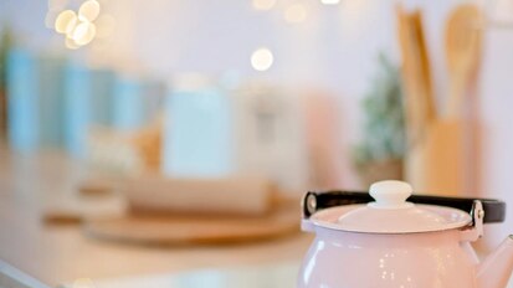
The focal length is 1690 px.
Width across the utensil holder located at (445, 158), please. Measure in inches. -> 3.7
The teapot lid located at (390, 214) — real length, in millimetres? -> 165
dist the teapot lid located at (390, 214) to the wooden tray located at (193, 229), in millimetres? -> 741
